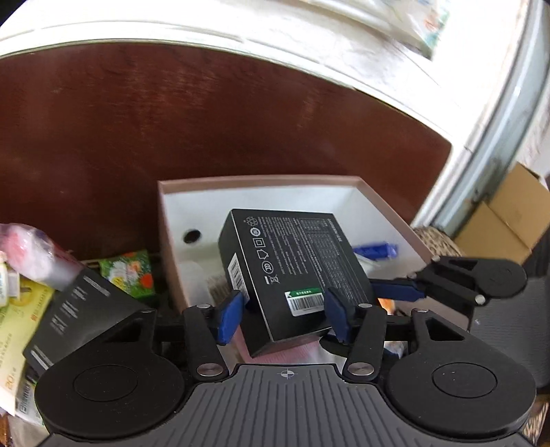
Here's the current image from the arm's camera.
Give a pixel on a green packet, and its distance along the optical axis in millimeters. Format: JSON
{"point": [129, 273], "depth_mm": 236}
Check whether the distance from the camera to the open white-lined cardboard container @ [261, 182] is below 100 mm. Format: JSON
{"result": false}
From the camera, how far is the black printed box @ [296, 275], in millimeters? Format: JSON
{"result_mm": 160}
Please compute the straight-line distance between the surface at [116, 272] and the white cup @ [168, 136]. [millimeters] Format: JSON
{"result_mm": null}
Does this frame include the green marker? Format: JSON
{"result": false}
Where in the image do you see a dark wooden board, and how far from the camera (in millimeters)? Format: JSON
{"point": [206, 120], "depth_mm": 206}
